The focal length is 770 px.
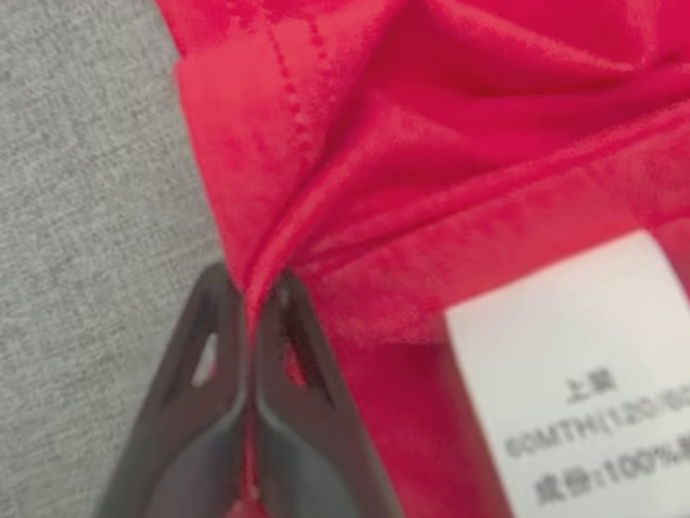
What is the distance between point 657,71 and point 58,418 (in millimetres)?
114

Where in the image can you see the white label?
(609,399)

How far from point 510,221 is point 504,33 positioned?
28 mm

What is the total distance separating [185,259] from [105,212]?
0.02 m

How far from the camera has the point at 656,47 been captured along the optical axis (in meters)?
0.12

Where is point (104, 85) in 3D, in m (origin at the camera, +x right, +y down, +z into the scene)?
(-0.042, -0.031, 0.130)

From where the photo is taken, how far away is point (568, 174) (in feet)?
0.38

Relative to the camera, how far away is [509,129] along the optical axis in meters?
0.12

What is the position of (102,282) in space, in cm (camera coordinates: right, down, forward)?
(-4.3, 0.4, 13.1)

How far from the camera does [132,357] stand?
132mm

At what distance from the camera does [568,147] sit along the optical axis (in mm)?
120

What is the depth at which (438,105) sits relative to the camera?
119 millimetres

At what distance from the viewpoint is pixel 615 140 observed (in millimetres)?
118

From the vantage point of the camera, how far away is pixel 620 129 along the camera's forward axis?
120mm

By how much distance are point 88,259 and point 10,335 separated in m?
0.02
